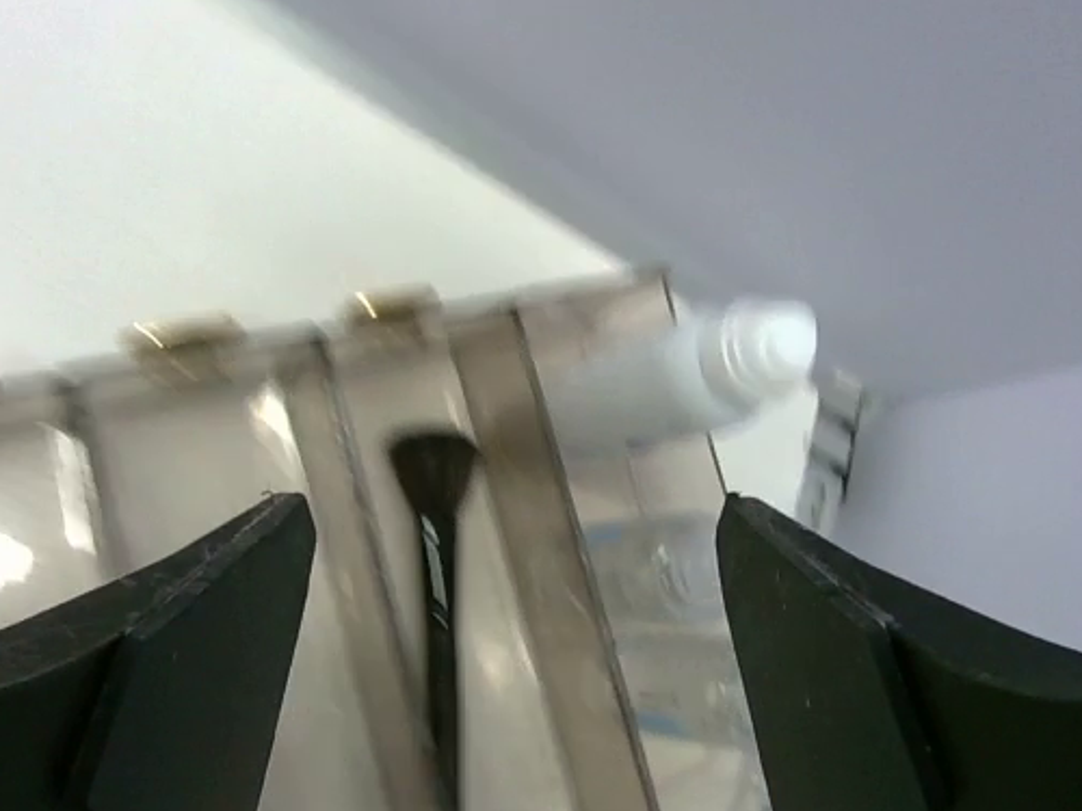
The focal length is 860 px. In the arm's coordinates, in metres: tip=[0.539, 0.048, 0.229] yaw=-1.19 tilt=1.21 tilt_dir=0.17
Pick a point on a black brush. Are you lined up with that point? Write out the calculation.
Black brush: at (433, 461)
Where the gripper would land if lowered straight down: (245, 594)
Offset right in the image ≈ 0.077 m
Offset up in the image ≈ 0.062 m
Image right, in the arm's axes = (cos(yaw), sin(yaw)) = (cos(-1.19), sin(-1.19)) = (0.372, -0.928)
Image up, in the arm's axes = (-sin(yaw), cos(yaw)) = (0.928, 0.372)
Move = offset right × image right + offset up × image up = 0.077 × (0.372, -0.928) + 0.062 × (0.928, 0.372) = (0.086, -0.048) m
Goal = tip + move = (0.539, 0.048) + (0.086, -0.048) = (0.625, 0.000) m
Distance to move = √(0.086² + (-0.048)²) = 0.098 m
Lined up (within 0.02 m)? 0.098 ≥ 0.02, so no
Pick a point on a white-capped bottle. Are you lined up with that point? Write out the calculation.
White-capped bottle: at (702, 375)
Where the gripper would land if lowered straight down: (245, 594)
Offset right in the image ≈ 0.126 m
Offset up in the image ≈ 0.072 m
Image right, in the arm's axes = (cos(yaw), sin(yaw)) = (cos(-1.19), sin(-1.19)) = (0.372, -0.928)
Image up, in the arm's axes = (-sin(yaw), cos(yaw)) = (0.928, 0.372)
Move = offset right × image right + offset up × image up = 0.126 × (0.372, -0.928) + 0.072 × (0.928, 0.372) = (0.114, -0.090) m
Goal = tip + move = (0.539, 0.048) + (0.114, -0.090) = (0.653, -0.042) m
Distance to move = √(0.114² + (-0.090)²) = 0.145 m
Lined up (within 0.02 m)? 0.145 ≥ 0.02, so no
